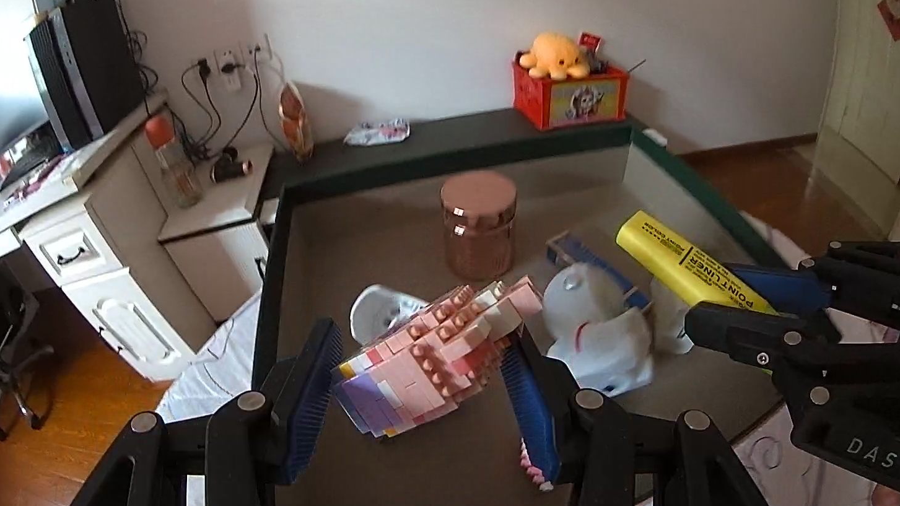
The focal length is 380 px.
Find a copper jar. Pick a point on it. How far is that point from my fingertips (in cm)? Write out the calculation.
Where the fingertips would meet: at (415, 327), depth ≈ 13.1 cm
Copper jar: at (481, 199), depth ≈ 21.5 cm
Ahead = object depth − fingertip depth = 21.5 − 13.1 = 8.4 cm
Right of the fingertips ≈ 3.8 cm
Down from the fingertips ≈ -5.1 cm
Distance = √(ahead² + right² + down²) = √(8.4² + 3.8² + (-5.1)²) = 10.5 cm
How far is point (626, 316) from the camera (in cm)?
14.0
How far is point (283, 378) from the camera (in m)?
0.08
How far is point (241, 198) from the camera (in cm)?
89.8
